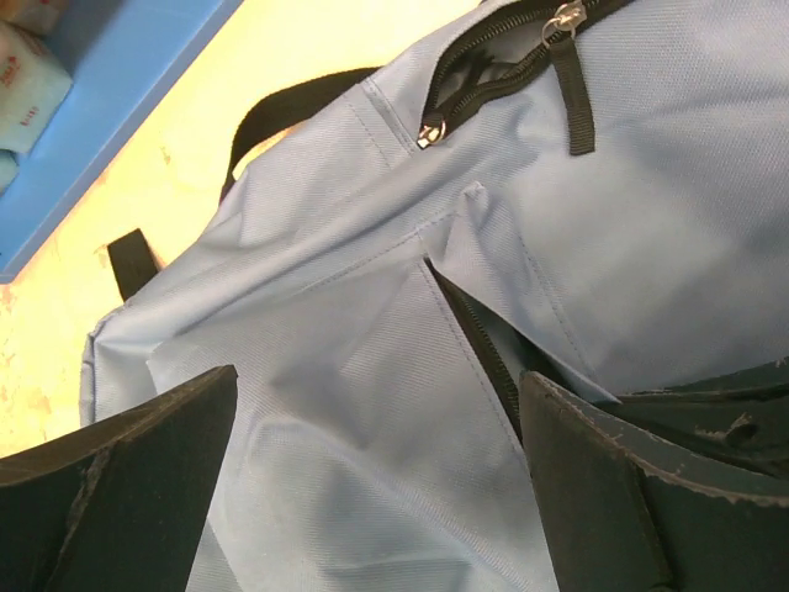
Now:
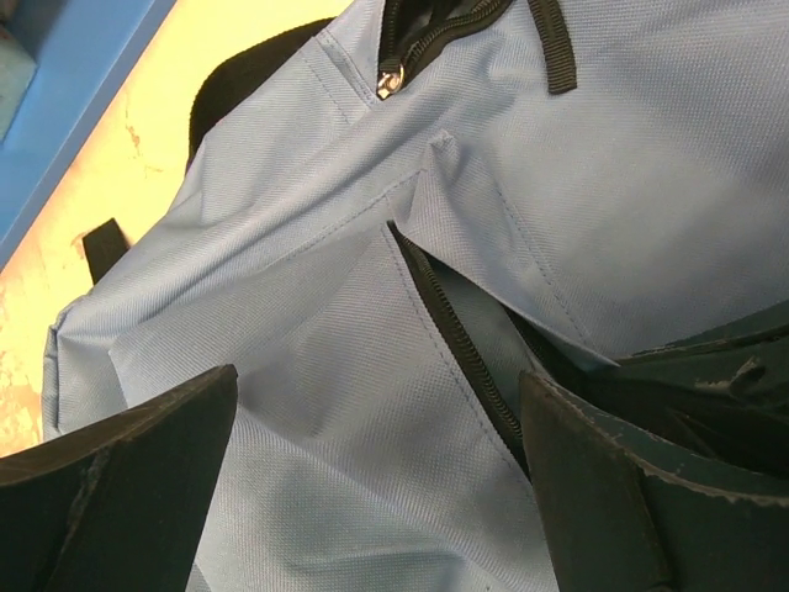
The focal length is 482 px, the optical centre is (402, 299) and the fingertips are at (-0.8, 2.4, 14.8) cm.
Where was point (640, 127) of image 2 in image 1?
[647, 191]
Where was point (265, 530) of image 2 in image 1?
[304, 536]
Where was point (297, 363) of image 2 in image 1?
[341, 382]
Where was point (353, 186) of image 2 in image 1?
[390, 223]
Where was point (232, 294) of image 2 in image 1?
[275, 314]
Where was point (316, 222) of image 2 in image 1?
[353, 252]
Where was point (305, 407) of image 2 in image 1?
[346, 423]
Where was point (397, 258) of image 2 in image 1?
[435, 292]
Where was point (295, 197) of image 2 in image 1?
[336, 228]
